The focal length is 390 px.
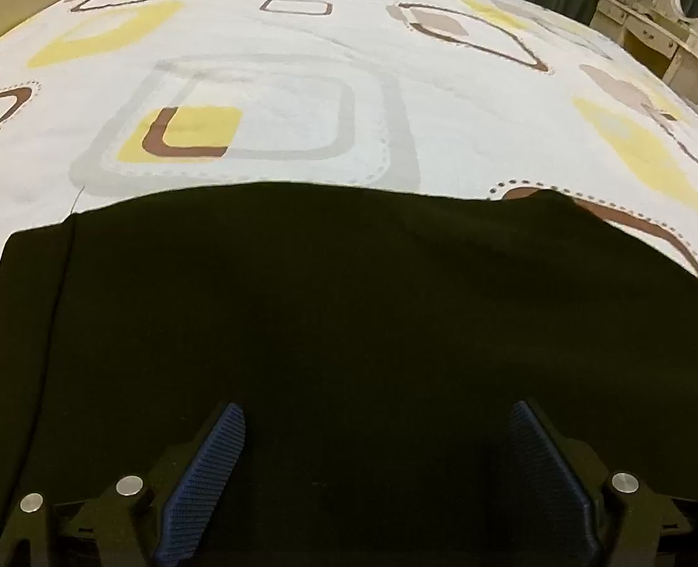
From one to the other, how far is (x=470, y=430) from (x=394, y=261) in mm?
76

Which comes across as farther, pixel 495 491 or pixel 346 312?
pixel 346 312

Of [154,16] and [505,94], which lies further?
[154,16]

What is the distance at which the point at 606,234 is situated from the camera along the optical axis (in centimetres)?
20.6

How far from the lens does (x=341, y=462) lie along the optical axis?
0.390ft

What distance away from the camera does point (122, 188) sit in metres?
0.201

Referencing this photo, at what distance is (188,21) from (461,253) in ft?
1.615

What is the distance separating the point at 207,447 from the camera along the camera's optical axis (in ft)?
0.297

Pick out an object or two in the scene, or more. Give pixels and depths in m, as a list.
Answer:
- patterned sheet [260, 42]: 0.362 m
- black pants [348, 320]: 0.146 m

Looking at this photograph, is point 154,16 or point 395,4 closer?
point 154,16

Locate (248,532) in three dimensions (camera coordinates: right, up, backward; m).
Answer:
(-0.034, -0.080, -0.105)

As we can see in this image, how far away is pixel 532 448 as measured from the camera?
0.091 meters

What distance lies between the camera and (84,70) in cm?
30.6

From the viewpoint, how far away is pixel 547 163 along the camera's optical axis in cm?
28.6

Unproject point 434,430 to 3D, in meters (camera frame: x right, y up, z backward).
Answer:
(0.029, -0.052, -0.128)

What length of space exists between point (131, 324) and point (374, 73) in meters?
0.313

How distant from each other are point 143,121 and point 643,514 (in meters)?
0.338

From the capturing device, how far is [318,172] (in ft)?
0.750
